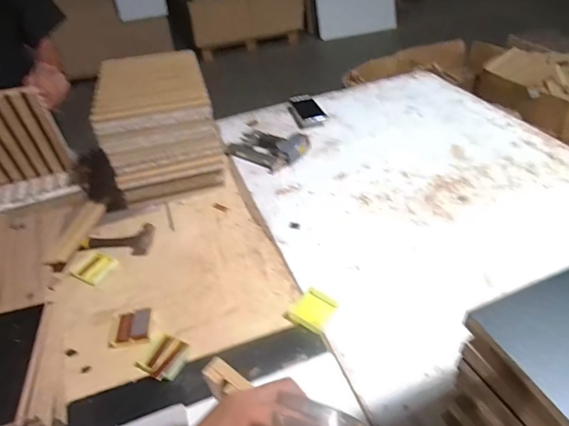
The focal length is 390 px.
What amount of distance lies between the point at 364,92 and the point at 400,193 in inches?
21.29

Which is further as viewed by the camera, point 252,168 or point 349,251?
point 252,168

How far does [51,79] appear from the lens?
897mm

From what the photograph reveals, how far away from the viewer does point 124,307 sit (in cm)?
71.9

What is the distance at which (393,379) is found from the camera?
581 mm

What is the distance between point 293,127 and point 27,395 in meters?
0.88

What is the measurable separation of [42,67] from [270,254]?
0.69 meters

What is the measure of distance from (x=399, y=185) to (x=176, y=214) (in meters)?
0.52

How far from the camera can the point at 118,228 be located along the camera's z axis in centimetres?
86.1

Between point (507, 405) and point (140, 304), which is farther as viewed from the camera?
point (140, 304)

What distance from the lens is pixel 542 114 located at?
1676mm

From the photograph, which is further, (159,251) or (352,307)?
(159,251)

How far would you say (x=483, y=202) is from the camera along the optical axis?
2.780 ft

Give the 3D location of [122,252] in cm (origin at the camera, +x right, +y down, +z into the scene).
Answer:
(-34.0, 8.3, 80.5)

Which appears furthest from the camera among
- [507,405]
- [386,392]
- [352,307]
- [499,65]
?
[499,65]

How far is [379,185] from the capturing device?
0.91 metres

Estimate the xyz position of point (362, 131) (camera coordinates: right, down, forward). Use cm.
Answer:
(22.2, -23.5, 110.2)

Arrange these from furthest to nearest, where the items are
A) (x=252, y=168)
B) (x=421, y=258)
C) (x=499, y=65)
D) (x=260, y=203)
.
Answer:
1. (x=499, y=65)
2. (x=252, y=168)
3. (x=260, y=203)
4. (x=421, y=258)

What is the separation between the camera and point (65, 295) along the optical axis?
28.78 inches

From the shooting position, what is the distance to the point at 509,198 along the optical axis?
2.766 ft

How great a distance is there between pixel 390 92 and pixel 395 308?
0.86m

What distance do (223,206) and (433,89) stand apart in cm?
85.1

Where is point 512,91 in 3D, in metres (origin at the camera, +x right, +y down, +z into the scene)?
(1.034, -0.551, 1.757)
